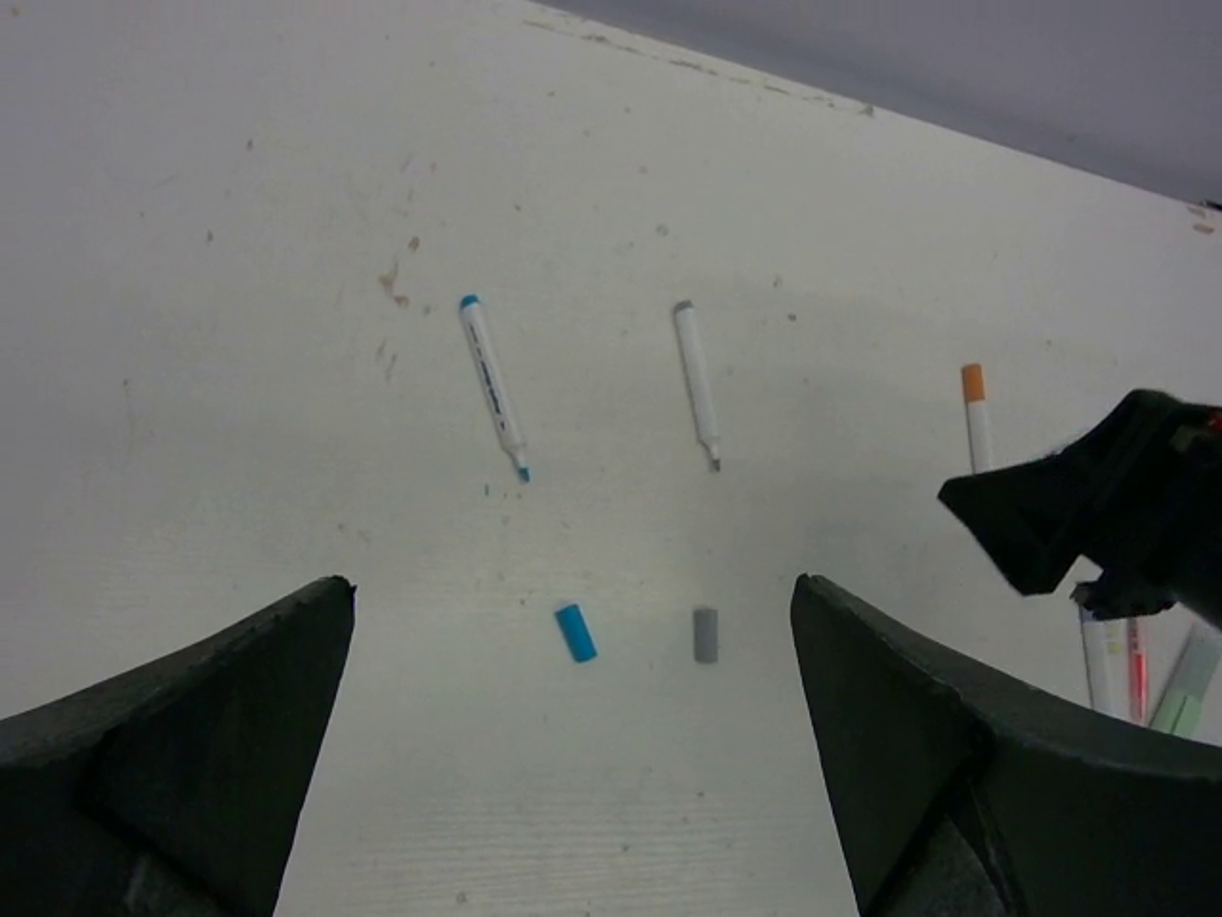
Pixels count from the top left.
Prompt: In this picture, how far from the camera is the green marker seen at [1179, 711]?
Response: approximately 533 millimeters

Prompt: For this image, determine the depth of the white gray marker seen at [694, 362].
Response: approximately 475 millimeters

